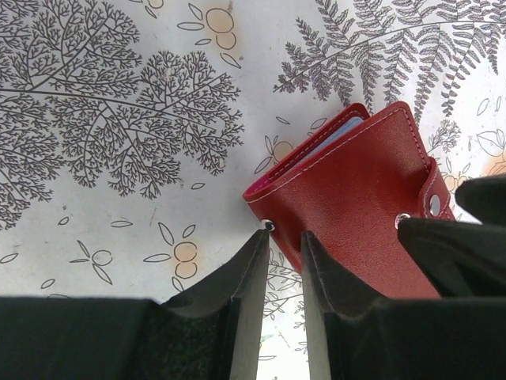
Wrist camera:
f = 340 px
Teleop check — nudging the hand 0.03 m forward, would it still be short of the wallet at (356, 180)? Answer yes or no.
No
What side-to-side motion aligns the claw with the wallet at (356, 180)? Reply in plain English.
Laterally, the wallet at (356, 180) lies away from the gripper tips by 0.031 m right.
